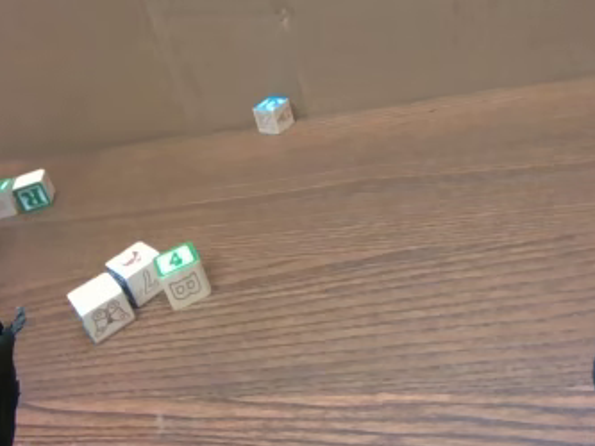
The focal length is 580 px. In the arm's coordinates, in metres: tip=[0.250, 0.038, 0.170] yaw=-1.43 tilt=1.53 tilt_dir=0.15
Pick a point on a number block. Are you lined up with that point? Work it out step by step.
Number block: at (179, 268)
Spot straight below the gripper: below the picture
Gap right in the picture ≈ -0.136 m
Gap up in the picture ≈ 0.244 m
Picture right, in the arm's axes = (cos(yaw), sin(yaw)) = (cos(-1.43), sin(-1.43)) = (0.140, -0.990)
Picture up, in the arm's axes = (-sin(yaw), cos(yaw)) = (0.990, 0.140)
Move = gap right · picture right + gap up · picture up = -0.136 · (0.140, -0.990) + 0.244 · (0.990, 0.140) = (0.223, 0.169) m
Target = tip + move = (0.250, 0.038) + (0.223, 0.169) = (0.473, 0.207) m
Length of the move = √(0.223² + 0.169²) = 0.280 m
Lined up (within 0.02 m)? 0.280 ≥ 0.02, so no
